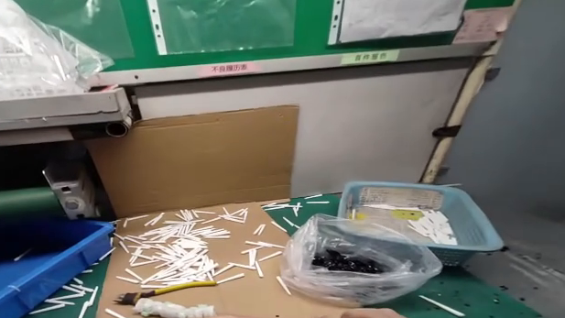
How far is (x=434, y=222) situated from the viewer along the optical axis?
65.2cm

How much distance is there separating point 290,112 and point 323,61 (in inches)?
4.61

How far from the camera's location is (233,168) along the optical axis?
666 mm

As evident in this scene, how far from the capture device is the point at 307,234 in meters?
0.454

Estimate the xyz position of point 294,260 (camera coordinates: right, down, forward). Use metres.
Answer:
(0.022, 0.189, 0.404)

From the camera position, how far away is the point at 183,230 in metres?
0.556

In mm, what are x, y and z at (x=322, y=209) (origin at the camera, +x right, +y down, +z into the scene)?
(96, 158, 721)

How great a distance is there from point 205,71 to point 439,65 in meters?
0.475

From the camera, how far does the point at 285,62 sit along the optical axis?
1.999 feet

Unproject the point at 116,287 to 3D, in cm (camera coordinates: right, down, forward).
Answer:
(-24.8, 25.3, 35.9)

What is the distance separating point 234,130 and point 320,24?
253mm

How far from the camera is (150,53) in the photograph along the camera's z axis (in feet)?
1.680

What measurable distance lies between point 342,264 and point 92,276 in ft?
1.360

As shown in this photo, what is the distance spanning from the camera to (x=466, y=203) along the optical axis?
0.639 m

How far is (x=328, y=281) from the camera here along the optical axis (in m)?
0.378

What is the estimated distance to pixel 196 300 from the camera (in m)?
0.351

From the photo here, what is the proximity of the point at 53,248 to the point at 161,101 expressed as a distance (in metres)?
0.439
